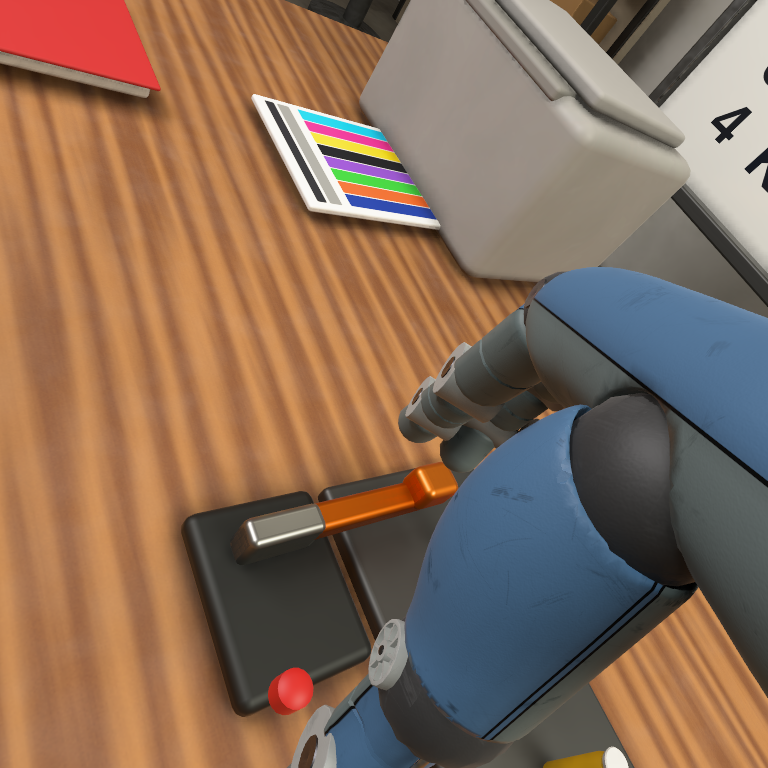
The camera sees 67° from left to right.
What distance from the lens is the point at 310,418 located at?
0.716 meters

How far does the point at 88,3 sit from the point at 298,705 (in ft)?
3.518

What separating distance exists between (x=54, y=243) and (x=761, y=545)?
0.759 m

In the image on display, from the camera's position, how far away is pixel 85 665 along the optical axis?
0.453 metres

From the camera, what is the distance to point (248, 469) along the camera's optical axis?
0.630m

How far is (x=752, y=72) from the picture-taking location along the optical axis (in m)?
1.953

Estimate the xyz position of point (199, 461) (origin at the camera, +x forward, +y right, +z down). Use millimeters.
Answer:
(605, -192, 81)

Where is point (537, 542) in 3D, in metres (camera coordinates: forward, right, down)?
(0.113, 0.030, 0.031)

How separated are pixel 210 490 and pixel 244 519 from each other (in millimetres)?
58

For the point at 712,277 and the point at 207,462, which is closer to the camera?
the point at 207,462

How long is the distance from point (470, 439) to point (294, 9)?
1.558 metres

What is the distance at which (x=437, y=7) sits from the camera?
1103 mm

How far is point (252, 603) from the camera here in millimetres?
517

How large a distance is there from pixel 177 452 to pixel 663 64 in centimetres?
370.9

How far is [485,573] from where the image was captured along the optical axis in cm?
12.0

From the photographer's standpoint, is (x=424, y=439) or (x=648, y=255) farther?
(x=648, y=255)

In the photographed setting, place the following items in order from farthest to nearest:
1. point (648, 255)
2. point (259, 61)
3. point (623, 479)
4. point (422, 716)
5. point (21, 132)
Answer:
point (648, 255)
point (259, 61)
point (21, 132)
point (422, 716)
point (623, 479)

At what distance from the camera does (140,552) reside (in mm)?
523

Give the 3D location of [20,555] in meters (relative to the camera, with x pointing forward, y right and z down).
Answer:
(0.474, -0.297, 0.140)

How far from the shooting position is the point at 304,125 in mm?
1091

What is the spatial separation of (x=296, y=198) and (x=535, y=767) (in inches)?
33.84

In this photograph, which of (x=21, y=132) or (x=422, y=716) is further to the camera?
(x=21, y=132)

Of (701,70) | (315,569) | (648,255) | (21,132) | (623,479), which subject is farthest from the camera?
(648,255)
